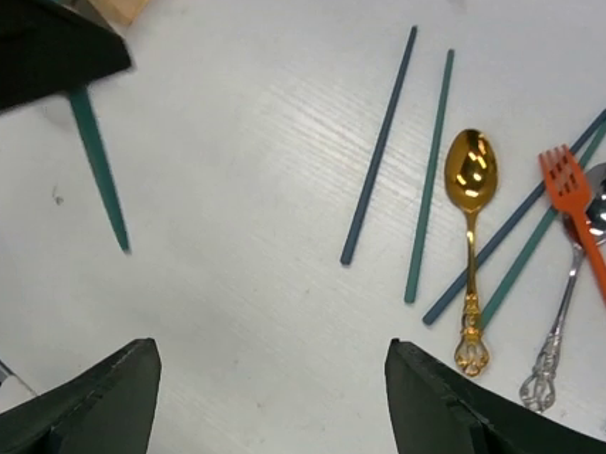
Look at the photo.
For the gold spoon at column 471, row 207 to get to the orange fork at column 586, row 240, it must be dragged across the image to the right.
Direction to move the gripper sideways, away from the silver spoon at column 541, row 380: left.
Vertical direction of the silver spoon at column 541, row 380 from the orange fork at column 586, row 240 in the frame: down
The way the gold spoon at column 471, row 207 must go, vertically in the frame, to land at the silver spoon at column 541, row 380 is down.
